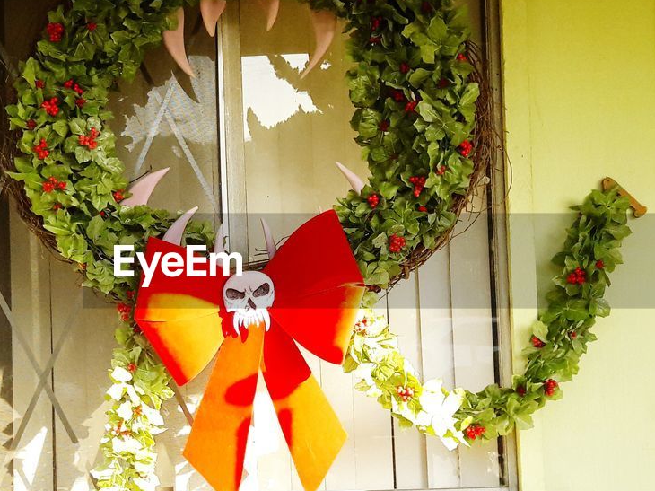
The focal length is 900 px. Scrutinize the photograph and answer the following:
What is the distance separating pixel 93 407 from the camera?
250 centimetres

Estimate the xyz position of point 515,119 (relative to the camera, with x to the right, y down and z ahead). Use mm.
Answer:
(513, -344, 2523)

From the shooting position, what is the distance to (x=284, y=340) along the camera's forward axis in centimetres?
234

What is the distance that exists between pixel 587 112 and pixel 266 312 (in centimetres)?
107

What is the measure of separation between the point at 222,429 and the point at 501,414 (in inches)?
29.1

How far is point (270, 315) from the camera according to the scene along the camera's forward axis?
2325mm

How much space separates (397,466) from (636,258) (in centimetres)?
88

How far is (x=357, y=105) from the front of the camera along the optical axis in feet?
7.77

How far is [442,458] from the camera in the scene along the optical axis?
8.43ft

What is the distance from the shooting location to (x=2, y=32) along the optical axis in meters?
2.49

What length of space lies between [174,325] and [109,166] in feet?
1.45

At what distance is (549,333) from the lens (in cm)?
245

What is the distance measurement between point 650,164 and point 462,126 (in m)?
0.64

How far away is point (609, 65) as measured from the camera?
259 cm

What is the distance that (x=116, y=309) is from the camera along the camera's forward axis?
2475 mm

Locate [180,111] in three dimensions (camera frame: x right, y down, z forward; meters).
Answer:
(-0.41, -0.38, 2.52)

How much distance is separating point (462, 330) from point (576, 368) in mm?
327

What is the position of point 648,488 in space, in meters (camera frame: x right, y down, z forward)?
(0.88, 0.67, 2.55)
